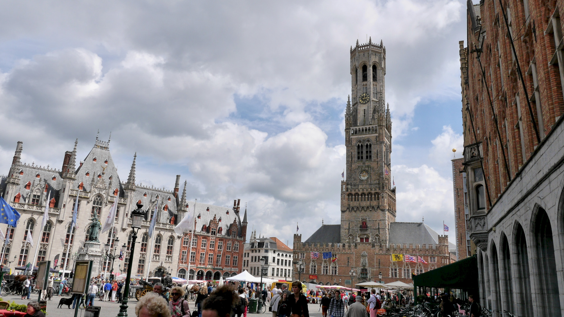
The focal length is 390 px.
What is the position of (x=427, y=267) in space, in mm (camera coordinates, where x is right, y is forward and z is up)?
(23975, 63469, -17861)

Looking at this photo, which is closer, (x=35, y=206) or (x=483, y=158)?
(x=483, y=158)

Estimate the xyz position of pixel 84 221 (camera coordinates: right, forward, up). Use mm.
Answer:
(-25660, 50156, -8214)

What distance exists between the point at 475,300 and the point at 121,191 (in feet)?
170

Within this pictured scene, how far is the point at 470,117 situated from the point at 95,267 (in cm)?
3496

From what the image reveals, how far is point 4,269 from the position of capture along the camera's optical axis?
35.8 m

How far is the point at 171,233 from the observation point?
2330 inches

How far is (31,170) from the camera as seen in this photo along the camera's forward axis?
50562 mm

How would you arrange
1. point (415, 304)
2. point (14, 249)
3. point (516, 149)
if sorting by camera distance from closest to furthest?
1. point (516, 149)
2. point (415, 304)
3. point (14, 249)

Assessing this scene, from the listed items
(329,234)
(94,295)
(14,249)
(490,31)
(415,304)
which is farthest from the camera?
(329,234)

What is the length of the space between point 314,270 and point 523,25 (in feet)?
208

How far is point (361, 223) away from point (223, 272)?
25628mm

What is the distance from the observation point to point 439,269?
20.1 m

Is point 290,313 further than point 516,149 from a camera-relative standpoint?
No

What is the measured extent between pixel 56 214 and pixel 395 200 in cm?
5680

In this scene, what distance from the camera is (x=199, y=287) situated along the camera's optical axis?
40.4 feet

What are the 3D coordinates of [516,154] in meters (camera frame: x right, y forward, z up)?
(7.71, 12.69, 0.14)

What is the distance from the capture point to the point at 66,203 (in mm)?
49188

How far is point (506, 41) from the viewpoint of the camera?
45.4 feet

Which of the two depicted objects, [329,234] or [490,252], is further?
[329,234]

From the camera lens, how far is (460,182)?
47156 millimetres

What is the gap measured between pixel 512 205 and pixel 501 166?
396 centimetres

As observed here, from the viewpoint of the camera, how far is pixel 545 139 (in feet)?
28.8
